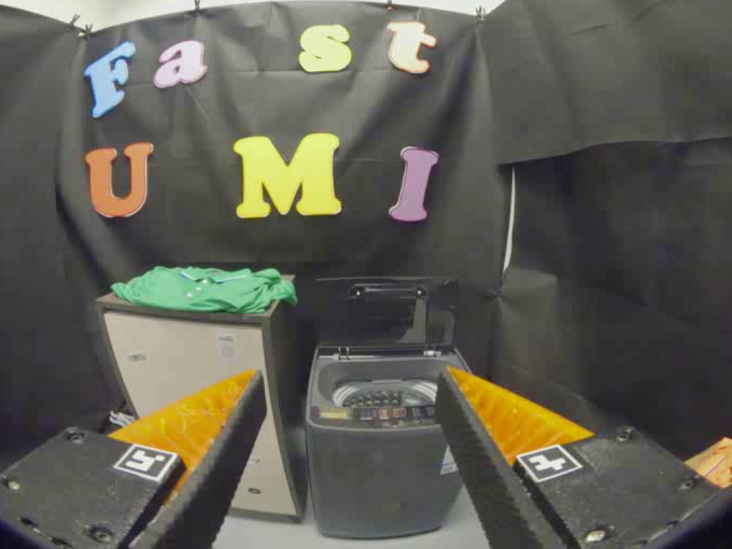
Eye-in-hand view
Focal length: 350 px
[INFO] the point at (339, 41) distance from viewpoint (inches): 37.8
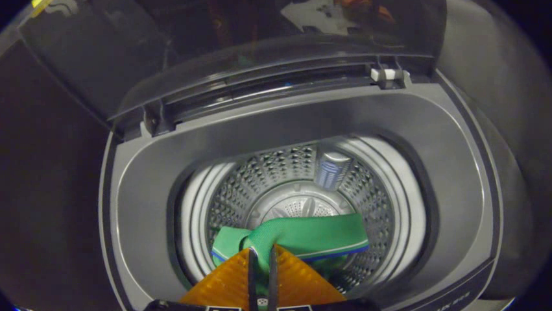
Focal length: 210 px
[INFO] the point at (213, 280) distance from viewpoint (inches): 3.6
